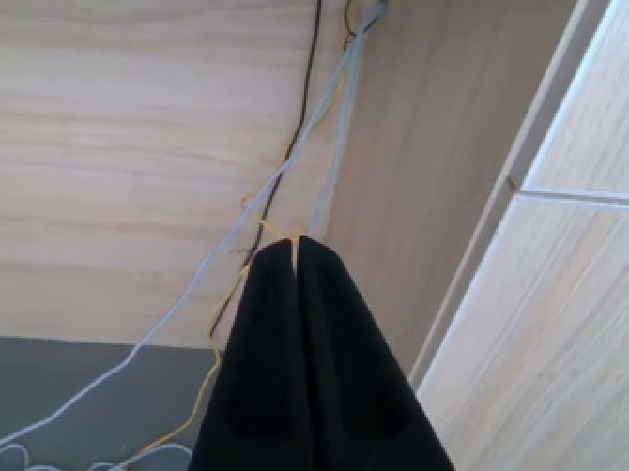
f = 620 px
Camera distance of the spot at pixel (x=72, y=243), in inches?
41.1
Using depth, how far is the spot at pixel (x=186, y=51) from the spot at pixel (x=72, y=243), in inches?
16.1
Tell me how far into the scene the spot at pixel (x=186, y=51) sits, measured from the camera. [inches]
32.7
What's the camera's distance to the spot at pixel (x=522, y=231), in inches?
15.8
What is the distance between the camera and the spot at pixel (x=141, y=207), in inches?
39.2
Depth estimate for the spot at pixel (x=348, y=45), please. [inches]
31.4
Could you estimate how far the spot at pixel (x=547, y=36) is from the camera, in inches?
14.1
